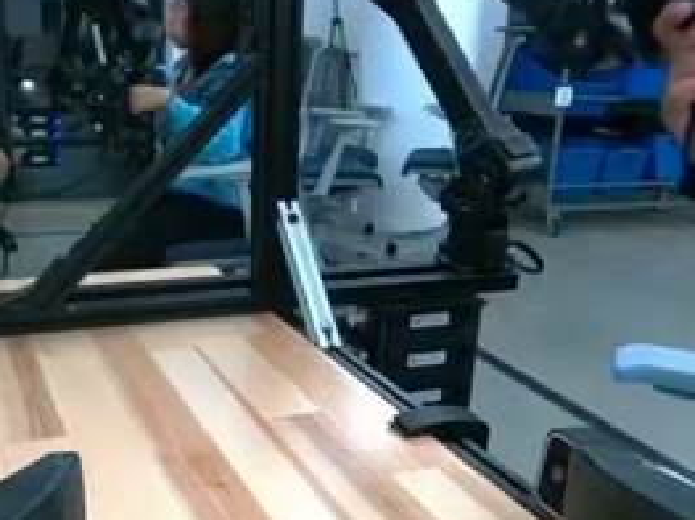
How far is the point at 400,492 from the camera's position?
20.41 inches

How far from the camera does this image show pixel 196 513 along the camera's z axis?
1.564ft

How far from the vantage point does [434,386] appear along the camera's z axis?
97.4 cm

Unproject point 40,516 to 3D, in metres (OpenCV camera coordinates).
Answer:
(-0.032, 0.027, 0.084)

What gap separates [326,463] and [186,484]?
0.094 m

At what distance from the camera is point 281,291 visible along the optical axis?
85.1 cm

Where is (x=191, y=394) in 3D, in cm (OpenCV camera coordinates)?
(-12.0, 10.3, 64.1)

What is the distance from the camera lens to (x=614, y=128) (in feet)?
16.164

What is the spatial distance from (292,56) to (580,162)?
4.296m

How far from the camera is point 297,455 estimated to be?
557 millimetres

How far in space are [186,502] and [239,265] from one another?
45.3 centimetres

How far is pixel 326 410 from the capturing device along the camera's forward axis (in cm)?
62.8

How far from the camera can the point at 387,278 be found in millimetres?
924

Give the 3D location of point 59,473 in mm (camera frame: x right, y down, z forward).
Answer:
(-33, 25, 94)

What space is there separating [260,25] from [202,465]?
0.440 m

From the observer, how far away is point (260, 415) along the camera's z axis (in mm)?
615
